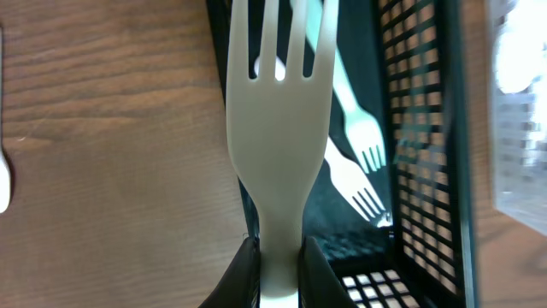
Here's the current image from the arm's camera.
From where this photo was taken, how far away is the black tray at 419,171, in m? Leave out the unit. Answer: 0.194
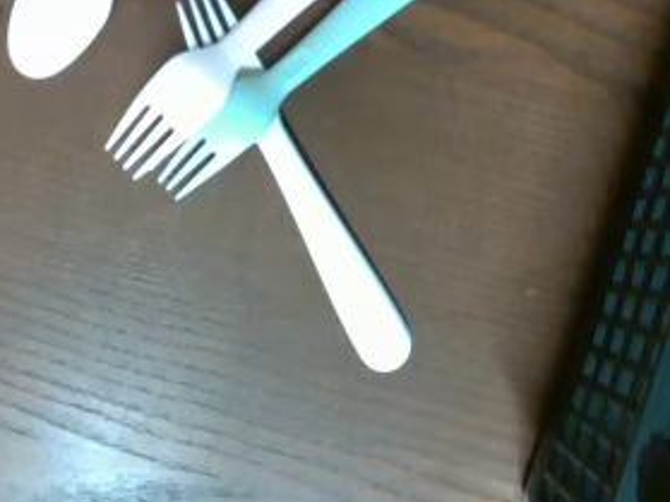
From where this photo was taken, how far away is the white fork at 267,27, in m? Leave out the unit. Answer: 0.294
